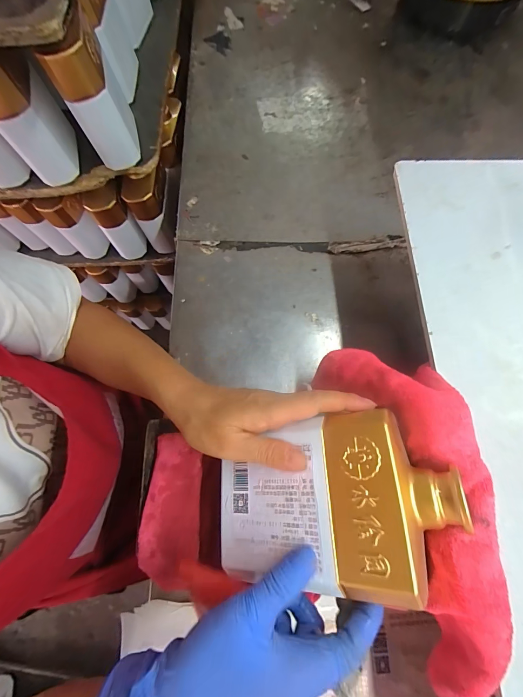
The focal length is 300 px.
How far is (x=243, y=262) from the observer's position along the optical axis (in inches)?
16.52

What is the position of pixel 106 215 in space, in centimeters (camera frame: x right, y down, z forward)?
(-26.5, -22.6, 52.0)

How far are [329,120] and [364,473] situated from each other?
55.6 centimetres

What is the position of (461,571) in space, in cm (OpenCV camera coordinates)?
(11.7, 13.0, 17.8)

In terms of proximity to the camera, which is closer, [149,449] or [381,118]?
[149,449]

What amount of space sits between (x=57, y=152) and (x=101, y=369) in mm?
311

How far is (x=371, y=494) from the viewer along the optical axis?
0.19 meters

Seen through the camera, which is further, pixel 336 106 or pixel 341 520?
pixel 336 106

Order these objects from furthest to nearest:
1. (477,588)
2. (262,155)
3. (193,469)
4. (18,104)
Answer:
1. (262,155)
2. (18,104)
3. (193,469)
4. (477,588)

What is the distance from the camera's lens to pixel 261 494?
22.5 cm

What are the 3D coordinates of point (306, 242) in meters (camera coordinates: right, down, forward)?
(0.064, -0.151, 0.435)

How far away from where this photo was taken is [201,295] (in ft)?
1.30

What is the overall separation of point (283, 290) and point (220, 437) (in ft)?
0.78

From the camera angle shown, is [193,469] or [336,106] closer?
[193,469]

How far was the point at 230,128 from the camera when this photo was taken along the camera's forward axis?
1.644ft

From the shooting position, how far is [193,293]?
1.307ft

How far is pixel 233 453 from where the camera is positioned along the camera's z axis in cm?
21.8

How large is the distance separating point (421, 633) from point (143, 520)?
0.911 ft

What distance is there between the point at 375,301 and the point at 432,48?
497 millimetres

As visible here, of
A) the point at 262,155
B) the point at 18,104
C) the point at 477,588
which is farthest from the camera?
the point at 262,155

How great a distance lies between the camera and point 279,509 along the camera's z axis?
0.21 m

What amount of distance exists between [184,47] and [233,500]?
833 mm

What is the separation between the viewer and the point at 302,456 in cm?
20.8
